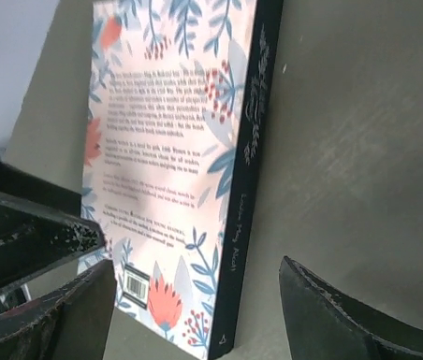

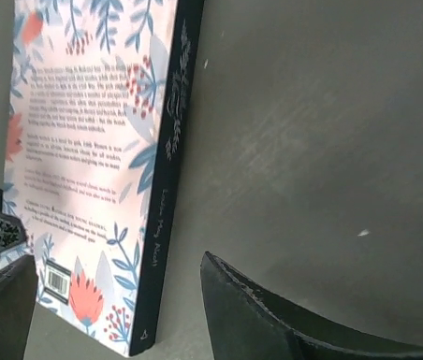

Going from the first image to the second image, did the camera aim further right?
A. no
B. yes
B
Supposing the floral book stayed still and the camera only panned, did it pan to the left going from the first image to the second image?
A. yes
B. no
B
